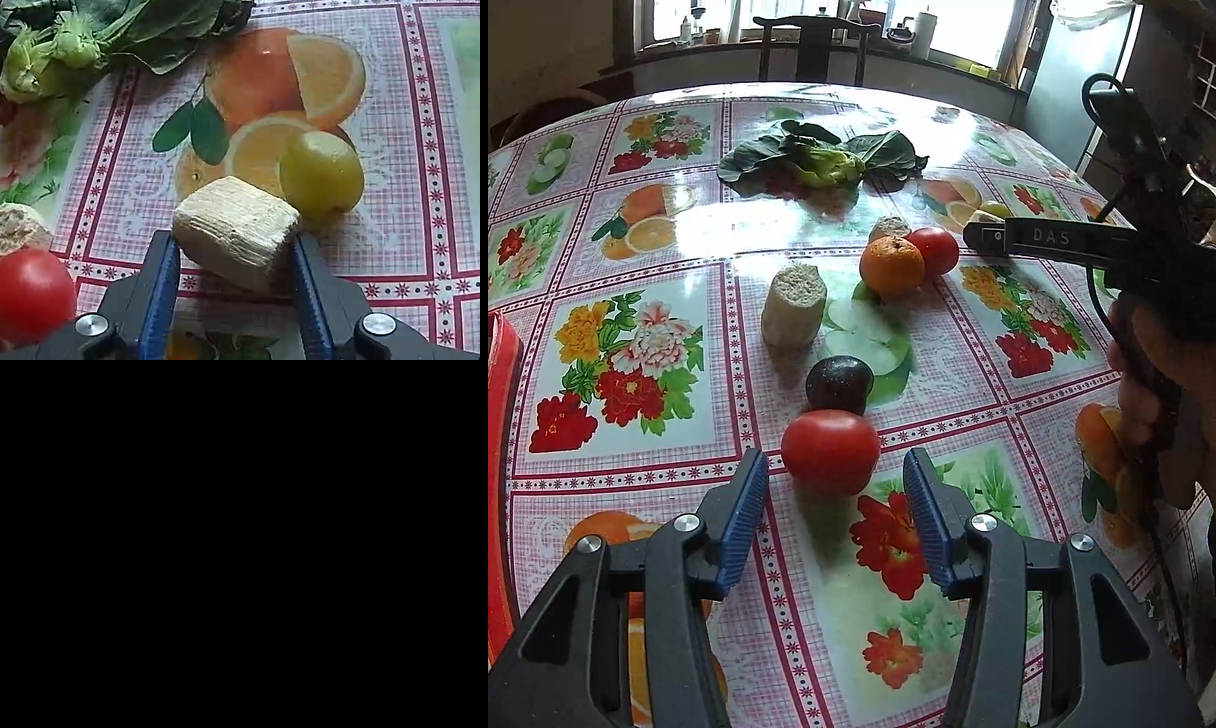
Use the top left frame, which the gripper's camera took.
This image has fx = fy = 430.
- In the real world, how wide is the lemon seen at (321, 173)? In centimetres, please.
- 2.5 centimetres.
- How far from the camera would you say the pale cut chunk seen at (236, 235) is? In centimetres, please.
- 10.9 centimetres.
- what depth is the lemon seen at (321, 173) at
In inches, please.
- 4.8 inches.
